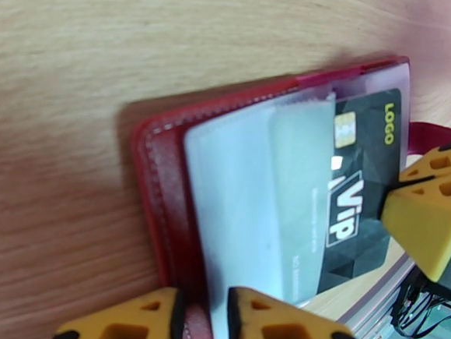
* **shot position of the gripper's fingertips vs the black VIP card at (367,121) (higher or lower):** Lower
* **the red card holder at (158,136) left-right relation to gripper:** Left
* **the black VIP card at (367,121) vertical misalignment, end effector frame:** Up by 1.6 in
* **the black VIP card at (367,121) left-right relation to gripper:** Right
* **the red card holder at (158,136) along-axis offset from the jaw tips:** 0.4 in
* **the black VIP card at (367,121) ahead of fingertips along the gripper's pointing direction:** 1.4 in
